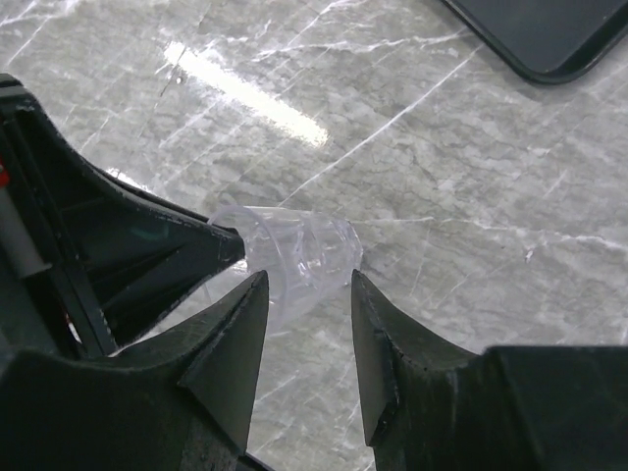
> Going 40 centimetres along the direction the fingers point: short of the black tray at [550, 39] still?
nope
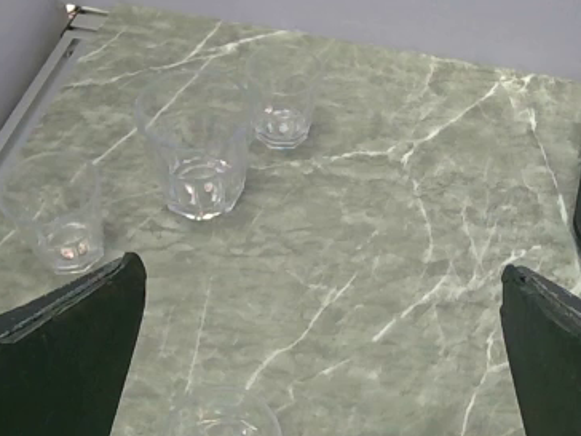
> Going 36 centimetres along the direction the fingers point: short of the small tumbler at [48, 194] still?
nope
